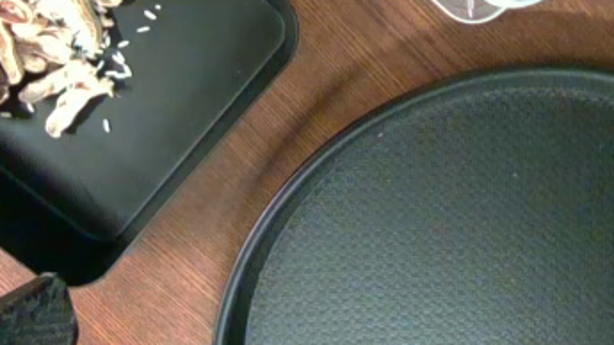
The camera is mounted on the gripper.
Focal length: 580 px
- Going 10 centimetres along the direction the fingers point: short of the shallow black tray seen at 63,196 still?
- yes
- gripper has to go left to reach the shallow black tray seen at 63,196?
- yes
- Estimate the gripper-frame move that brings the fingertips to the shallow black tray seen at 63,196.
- 16.6 centimetres left, 11.8 centimetres down and 19.3 centimetres forward
